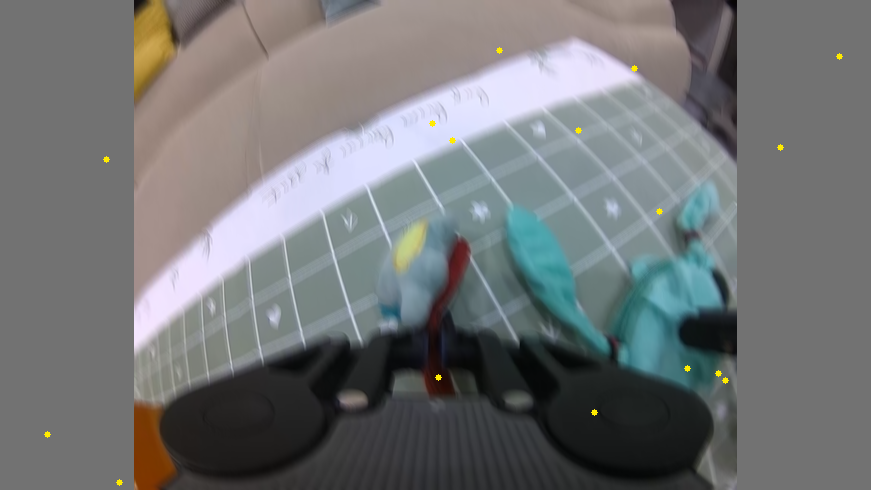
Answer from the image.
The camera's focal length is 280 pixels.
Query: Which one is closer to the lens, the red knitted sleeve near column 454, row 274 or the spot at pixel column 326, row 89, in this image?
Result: The red knitted sleeve near column 454, row 274.
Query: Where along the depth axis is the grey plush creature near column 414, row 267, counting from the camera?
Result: 12.8 centimetres.
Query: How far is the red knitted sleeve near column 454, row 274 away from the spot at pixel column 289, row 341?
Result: 14.6 centimetres.
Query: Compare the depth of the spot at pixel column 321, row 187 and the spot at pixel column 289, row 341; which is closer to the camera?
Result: The spot at pixel column 289, row 341.
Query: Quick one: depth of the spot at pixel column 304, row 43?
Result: 47.5 centimetres.
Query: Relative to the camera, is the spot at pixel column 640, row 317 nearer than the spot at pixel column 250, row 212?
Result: Yes.
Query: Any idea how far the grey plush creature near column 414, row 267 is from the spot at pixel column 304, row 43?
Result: 68.5 centimetres.
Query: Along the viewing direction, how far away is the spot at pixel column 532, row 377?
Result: 7.9 centimetres.
